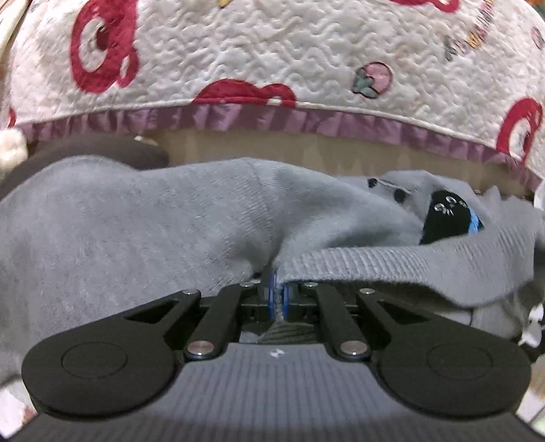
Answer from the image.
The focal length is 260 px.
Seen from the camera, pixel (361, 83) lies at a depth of 379 mm.
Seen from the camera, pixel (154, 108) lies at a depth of 377 mm.
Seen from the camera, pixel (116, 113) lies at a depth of 368 mm.
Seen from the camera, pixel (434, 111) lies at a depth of 401 mm.
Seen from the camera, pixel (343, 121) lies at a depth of 416 mm.
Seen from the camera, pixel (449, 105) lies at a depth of 391 mm.
